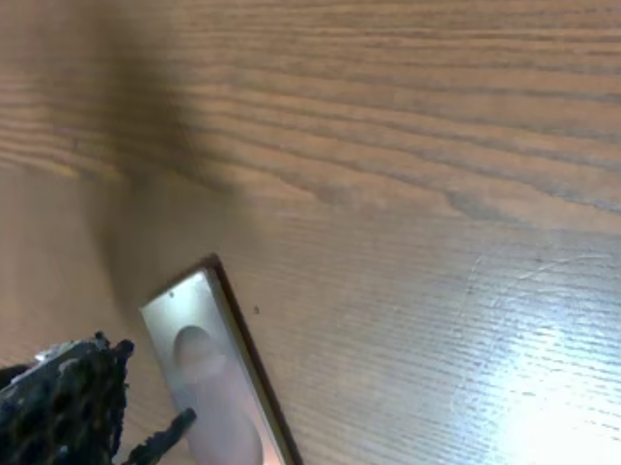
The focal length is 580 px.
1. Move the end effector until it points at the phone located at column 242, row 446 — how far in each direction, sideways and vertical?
9 centimeters left / 24 centimeters down
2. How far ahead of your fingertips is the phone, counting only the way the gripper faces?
approx. 18 centimeters
